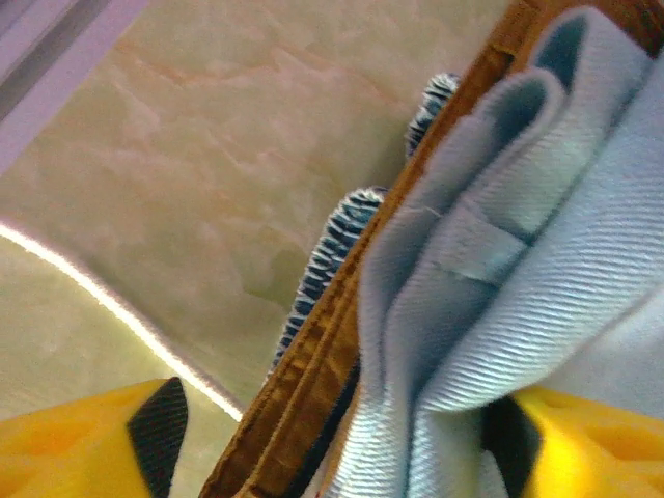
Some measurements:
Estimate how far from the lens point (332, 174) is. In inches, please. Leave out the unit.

7.5

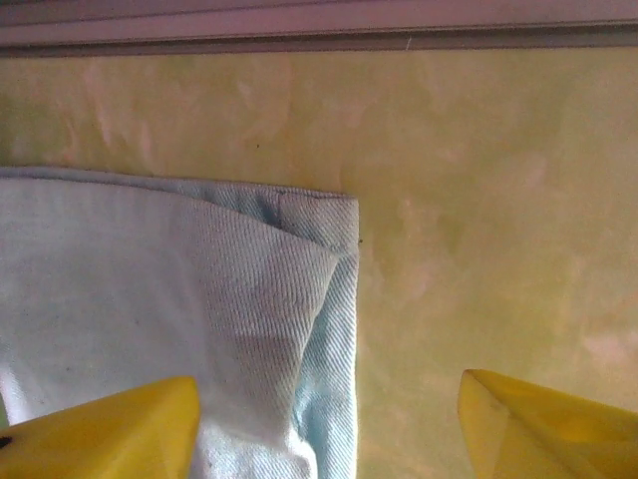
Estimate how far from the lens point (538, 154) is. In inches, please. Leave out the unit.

4.2

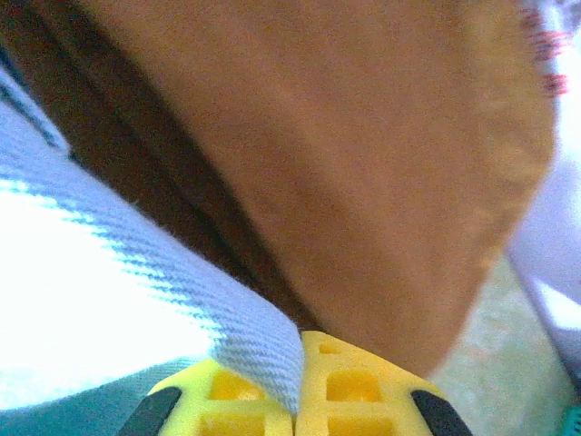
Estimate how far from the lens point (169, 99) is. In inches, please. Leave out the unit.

3.7

